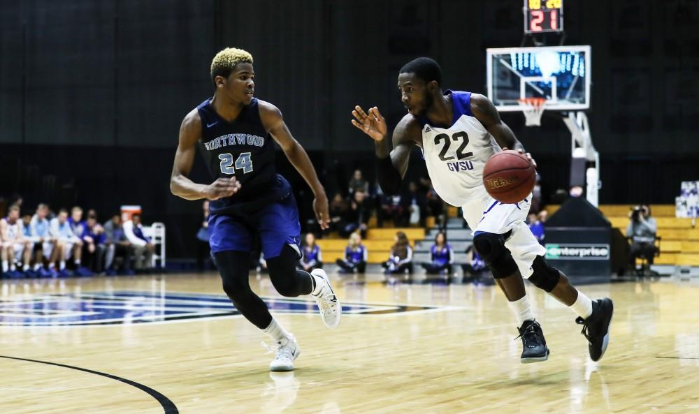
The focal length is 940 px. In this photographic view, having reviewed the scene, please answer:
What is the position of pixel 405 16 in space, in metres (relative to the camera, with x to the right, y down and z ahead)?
(1.46, -4.97, 24.38)

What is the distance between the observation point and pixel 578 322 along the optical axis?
5.71m

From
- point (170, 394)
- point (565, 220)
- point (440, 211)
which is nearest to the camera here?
point (170, 394)

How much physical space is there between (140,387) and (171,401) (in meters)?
0.49

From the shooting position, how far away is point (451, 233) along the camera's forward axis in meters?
21.6

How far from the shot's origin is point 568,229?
1698cm

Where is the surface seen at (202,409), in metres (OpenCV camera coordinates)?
(-0.66, 0.91, 4.22)

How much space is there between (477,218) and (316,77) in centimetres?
1890

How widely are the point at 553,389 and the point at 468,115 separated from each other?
5.57 feet

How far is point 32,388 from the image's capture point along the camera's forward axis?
4.84 m

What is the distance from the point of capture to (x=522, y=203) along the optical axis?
5504 mm

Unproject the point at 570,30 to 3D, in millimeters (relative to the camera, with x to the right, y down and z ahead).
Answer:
(5611, -4500, 23828)

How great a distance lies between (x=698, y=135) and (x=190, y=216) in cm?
1288

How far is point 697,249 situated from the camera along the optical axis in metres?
19.2

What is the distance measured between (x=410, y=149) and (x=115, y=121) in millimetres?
19321

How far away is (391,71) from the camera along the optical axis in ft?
80.3

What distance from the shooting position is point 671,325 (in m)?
8.19

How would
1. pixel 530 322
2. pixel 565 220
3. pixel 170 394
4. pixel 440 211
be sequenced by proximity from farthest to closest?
pixel 440 211, pixel 565 220, pixel 530 322, pixel 170 394

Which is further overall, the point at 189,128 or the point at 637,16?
the point at 637,16

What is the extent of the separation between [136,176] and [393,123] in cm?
673

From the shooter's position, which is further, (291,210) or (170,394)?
(291,210)

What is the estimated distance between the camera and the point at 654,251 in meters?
18.2

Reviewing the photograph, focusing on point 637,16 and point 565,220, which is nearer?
point 565,220
